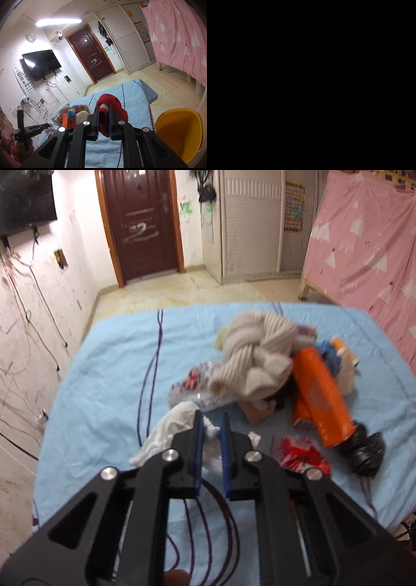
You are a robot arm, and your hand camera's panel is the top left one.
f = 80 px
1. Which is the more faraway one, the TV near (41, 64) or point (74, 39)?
point (74, 39)
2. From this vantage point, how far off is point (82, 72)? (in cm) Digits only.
268.4
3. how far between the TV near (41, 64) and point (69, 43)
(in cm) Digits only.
154.4
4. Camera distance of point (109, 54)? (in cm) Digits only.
243.3
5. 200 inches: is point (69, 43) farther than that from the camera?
no
